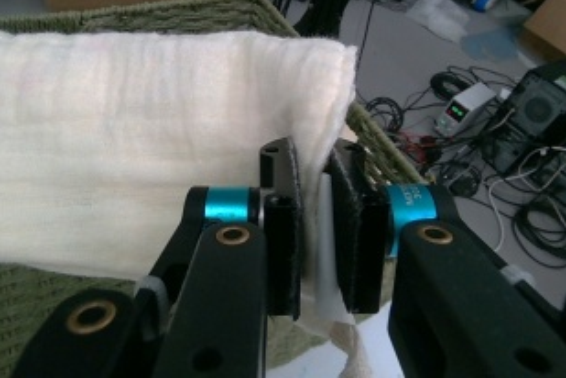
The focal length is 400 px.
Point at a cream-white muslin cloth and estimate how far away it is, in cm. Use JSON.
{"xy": [55, 134], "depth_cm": 13.4}
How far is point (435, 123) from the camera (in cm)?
155.7
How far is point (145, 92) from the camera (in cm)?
13.6
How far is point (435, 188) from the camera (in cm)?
8.3
